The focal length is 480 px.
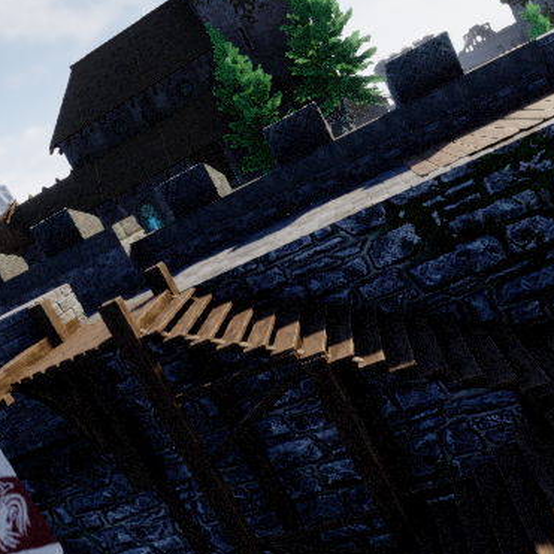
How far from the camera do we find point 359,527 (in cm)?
949

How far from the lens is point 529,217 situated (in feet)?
24.0

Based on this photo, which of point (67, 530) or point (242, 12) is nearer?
point (67, 530)

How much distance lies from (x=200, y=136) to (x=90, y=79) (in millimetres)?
12229

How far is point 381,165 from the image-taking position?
35.0 ft

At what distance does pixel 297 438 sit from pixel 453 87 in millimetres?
7675

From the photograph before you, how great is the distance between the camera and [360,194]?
9019 mm

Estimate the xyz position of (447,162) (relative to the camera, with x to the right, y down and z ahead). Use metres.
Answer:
(2.70, -1.88, 7.81)

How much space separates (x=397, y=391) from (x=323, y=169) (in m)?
5.08

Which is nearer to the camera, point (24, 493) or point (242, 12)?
point (24, 493)

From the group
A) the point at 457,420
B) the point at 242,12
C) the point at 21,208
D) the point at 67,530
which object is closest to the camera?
the point at 457,420

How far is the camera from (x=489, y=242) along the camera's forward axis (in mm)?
7512

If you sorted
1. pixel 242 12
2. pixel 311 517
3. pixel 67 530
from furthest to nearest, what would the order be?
pixel 242 12 → pixel 67 530 → pixel 311 517

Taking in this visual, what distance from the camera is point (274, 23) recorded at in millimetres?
31771

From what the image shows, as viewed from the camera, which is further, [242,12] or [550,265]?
[242,12]

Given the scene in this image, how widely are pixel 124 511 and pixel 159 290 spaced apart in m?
5.22

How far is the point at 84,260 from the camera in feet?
39.3

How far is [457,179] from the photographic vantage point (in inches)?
286

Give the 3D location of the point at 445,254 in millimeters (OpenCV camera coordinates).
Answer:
(2576, -386, 7648)

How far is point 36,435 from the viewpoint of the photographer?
30.5 ft

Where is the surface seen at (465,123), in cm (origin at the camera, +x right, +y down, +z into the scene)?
(392, -328, 1021)

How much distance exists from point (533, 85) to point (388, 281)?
553 centimetres

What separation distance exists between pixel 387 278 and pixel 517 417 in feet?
10.3
